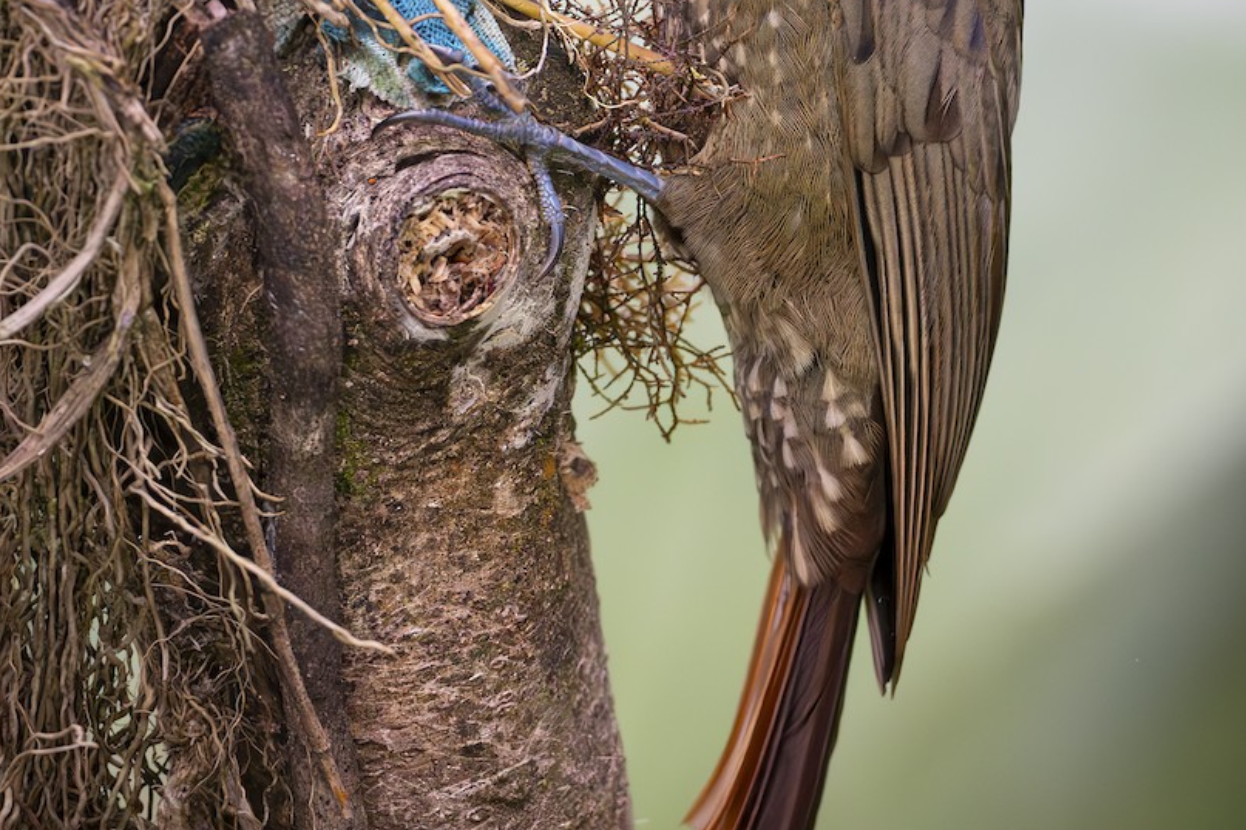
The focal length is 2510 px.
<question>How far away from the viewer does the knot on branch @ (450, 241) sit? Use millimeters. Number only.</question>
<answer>269</answer>
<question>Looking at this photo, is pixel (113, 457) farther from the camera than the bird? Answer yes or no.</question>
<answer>no</answer>
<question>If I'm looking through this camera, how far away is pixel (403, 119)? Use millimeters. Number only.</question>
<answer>272</answer>
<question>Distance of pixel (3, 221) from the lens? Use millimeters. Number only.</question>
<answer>267</answer>
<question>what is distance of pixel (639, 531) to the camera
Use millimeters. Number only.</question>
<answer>388</answer>
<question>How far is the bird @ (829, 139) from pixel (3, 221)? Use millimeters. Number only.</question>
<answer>115</answer>
